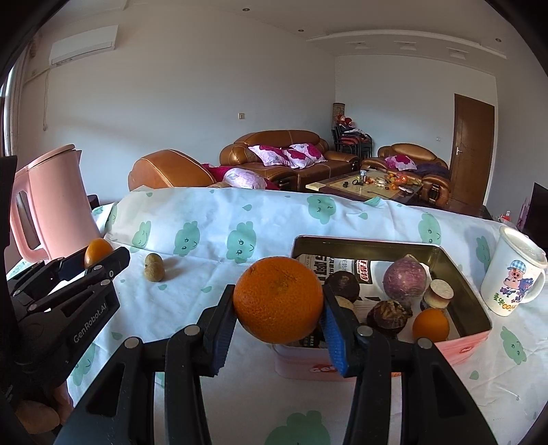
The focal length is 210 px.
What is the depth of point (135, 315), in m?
0.188
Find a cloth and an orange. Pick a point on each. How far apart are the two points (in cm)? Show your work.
Cloth: at (248, 401), depth: about 12.2 cm
Orange: at (278, 295), depth: about 9.1 cm
Offset in the image plane: about 10.1 cm
Depth offset = 12.2 - 9.1 = 3.1 cm
Total distance = sqrt(offset in the image plane^2 + depth offset^2) = sqrt(10.1^2 + 3.1^2) = 10.6 cm
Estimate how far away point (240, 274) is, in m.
0.257
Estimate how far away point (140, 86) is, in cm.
146.6
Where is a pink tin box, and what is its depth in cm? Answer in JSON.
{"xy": [322, 254], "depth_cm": 25.8}
